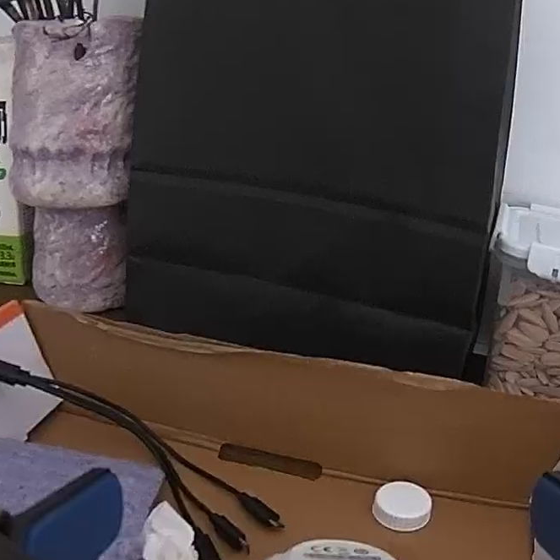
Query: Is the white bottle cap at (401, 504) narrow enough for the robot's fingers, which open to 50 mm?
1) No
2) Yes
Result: 2
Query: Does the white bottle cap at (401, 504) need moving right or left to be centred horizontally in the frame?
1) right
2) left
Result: 2
